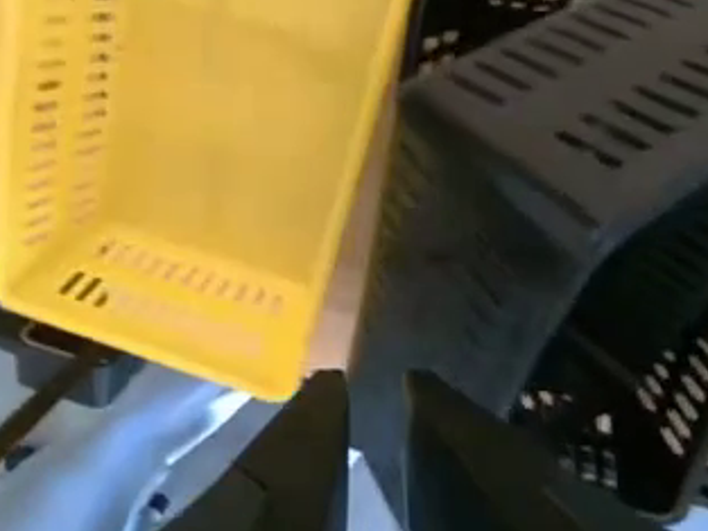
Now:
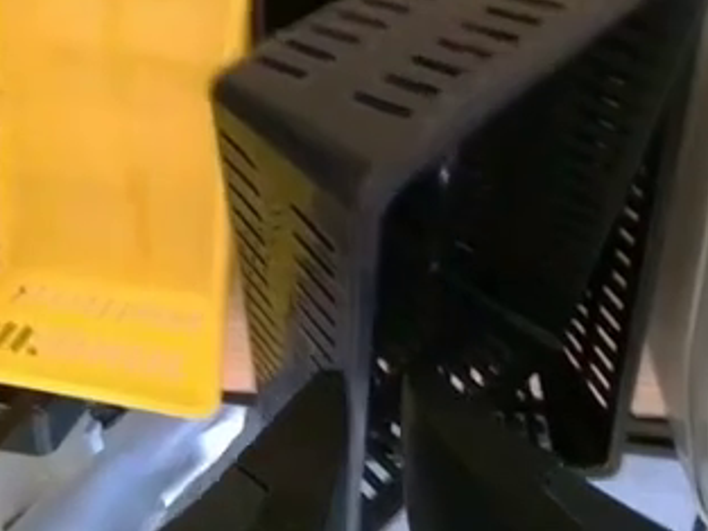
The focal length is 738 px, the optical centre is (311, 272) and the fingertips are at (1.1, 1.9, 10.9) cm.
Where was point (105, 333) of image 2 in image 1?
[190, 303]
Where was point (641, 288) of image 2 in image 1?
out of view
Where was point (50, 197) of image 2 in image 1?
[153, 159]
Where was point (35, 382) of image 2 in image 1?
[114, 341]
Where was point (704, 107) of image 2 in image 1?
out of view
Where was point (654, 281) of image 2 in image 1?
out of view
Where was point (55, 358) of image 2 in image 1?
[137, 319]
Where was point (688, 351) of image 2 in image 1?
out of view
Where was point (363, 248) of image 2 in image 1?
[563, 291]
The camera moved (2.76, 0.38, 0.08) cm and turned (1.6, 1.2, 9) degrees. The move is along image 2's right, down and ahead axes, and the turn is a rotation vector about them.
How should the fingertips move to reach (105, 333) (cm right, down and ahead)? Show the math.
Same point in image 1: (190, 303)
Lens distortion: small
Without the rotation = (190, 303) rotated by (-1.6, -1.2, -9) degrees = (182, 344)
Disparity in x = 182 - 105 = 77 px
Pixels from centre = 182 - 311 = -129 px
Depth = (focal length × move right - pixels from centre × move ahead) / disparity = (738 × 2.76 - (-129) × 0.08) / 77 = (2036.88 - (-10.32)) / 77 = 2047.2 / 77 = 26.6 cm
Right of the camera = (x - centre x) × depth / focal length = (105 - 311) × 26.6 / 738 = -7.4 cm
Down from the camera = (y - centre y) × depth / focal length = (333 - 272) × 26.6 / 738 = 2.2 cm
Offset = (right, down, depth) - fingertips = (-7.4, 2.2, 26.6) - (1.1, 1.9, 10.9) = (-8.5, 0.3, 15.7) cm
Between the fingers? no
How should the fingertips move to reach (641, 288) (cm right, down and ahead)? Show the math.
Same point in image 1: out of view, so can't triangulate
Depth by eye ≈ 21.3 cm
Right of the camera = (x - centre x) × depth / focal length = (641 - 311) × 21.3 / 738 = 9.5 cm
Down from the camera = (y - centre y) × depth / focal length = (288 - 272) × 21.3 / 738 = 0.5 cm
Offset = (right, down, depth) - fingertips = (9.5, 0.5, 21.3) - (1.1, 1.9, 10.9) = (8.4, -1.4, 10.4) cm
Between the fingers? no
